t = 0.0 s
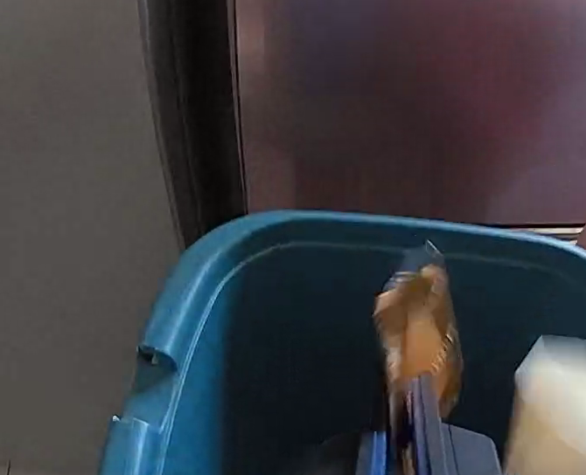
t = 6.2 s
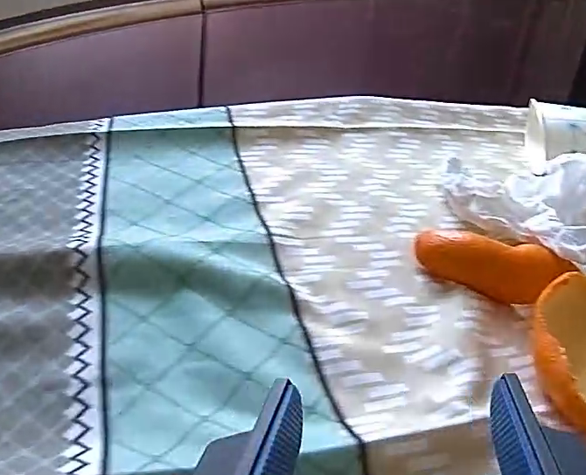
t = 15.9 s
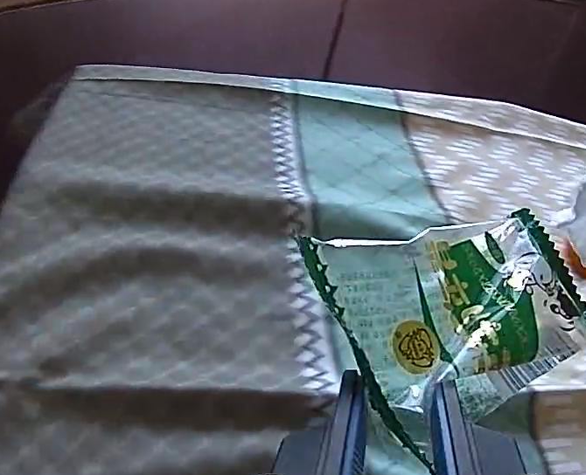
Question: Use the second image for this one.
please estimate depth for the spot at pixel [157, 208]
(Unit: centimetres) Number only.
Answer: 28.9

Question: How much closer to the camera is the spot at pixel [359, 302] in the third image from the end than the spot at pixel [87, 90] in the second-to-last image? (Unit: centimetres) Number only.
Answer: 31.8

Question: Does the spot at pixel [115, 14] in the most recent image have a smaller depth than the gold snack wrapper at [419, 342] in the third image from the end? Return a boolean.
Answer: false

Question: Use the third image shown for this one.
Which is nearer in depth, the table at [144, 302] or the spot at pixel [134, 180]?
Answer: table at [144, 302]

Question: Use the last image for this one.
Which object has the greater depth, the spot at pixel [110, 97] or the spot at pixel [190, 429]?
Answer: spot at pixel [110, 97]

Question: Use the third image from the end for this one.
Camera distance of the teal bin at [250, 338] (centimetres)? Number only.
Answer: 26.0

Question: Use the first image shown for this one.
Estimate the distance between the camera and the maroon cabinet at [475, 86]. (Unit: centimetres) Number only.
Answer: 47.3

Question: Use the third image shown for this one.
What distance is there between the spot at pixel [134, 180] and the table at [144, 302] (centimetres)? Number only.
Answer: 8.5

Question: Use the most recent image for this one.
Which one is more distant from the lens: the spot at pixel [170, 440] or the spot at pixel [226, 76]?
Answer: spot at pixel [226, 76]

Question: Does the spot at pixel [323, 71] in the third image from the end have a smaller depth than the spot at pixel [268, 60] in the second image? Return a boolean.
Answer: true

